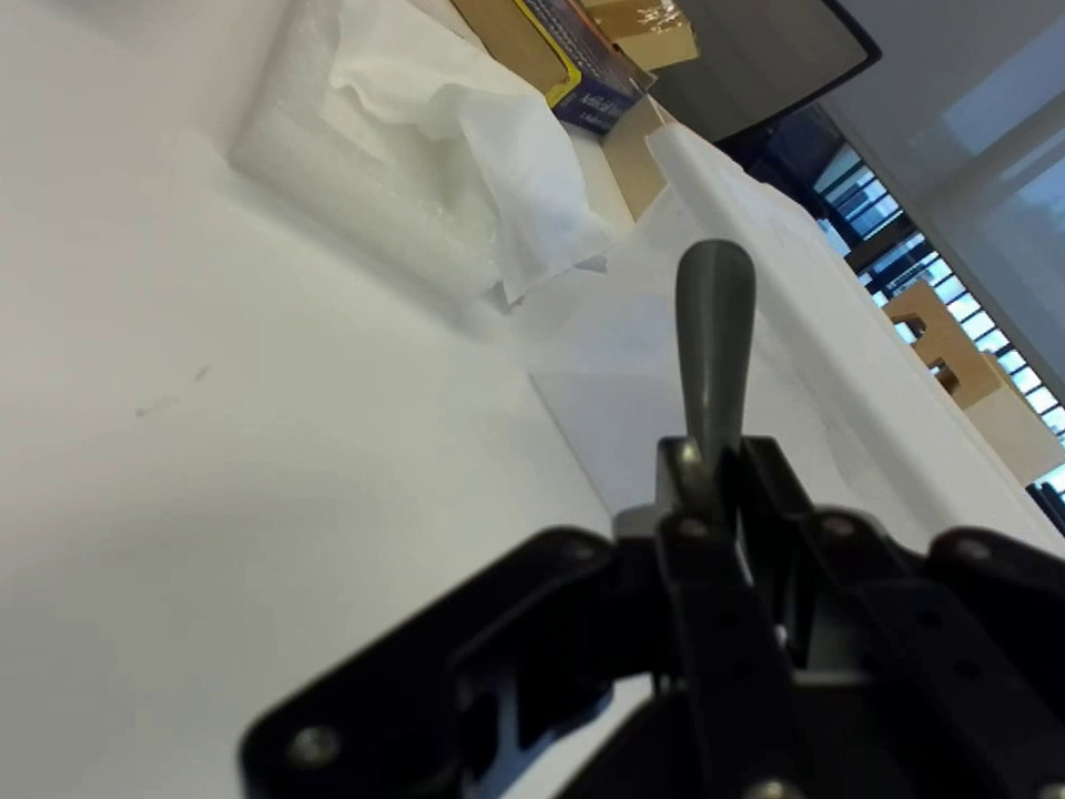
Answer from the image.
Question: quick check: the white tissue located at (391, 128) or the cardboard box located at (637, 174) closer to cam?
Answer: The white tissue.

